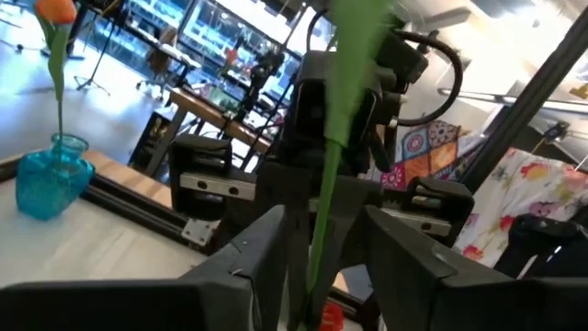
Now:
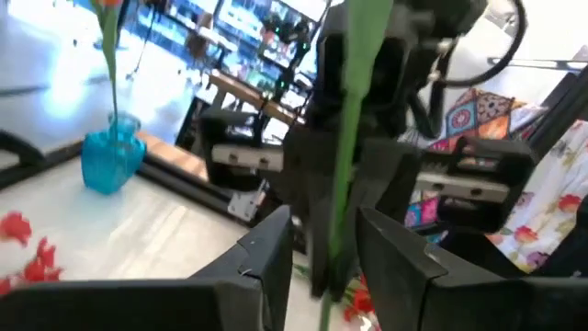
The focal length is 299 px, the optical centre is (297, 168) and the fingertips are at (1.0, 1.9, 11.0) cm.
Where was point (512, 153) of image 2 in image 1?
[453, 193]
